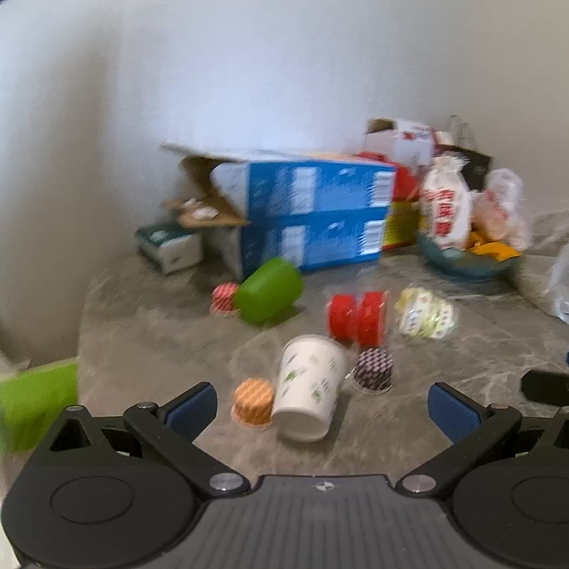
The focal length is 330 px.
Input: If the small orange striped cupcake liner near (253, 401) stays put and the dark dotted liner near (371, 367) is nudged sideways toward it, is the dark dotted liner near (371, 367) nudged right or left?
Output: left
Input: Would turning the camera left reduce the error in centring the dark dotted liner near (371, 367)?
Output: no
